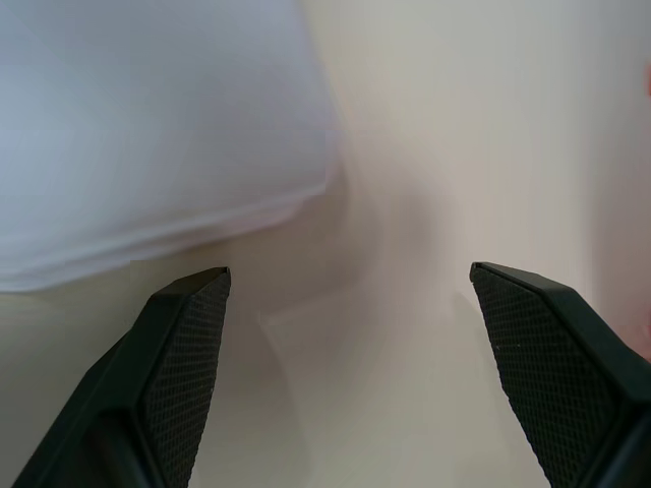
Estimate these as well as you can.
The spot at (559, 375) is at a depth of 6.6 centimetres.
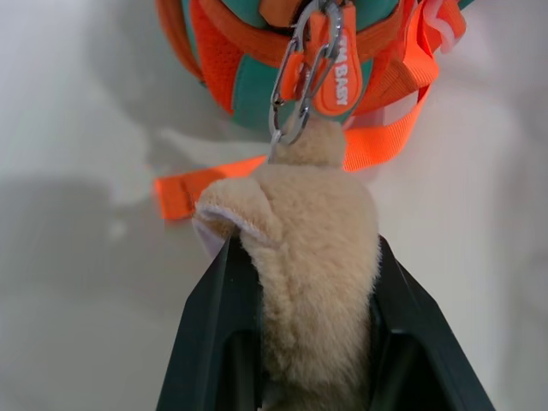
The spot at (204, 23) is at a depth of 11.6 centimetres.
